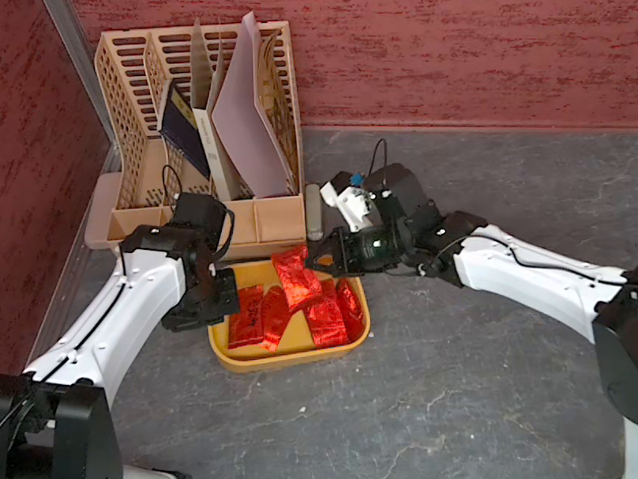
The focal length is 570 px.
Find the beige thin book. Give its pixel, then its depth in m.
(219, 182), 0.954 m
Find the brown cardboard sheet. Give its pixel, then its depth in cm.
(199, 48), 101.9 cm
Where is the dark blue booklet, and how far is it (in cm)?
(178, 118), 97.3 cm
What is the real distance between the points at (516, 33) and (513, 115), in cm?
21.8
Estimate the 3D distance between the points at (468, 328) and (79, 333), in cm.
62.7
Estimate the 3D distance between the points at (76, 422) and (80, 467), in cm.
3.4
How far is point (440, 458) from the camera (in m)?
0.824
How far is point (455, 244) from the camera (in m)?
0.630
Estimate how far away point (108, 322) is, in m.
0.502
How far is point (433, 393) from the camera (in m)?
0.881
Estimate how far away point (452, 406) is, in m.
0.869
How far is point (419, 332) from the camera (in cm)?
94.5
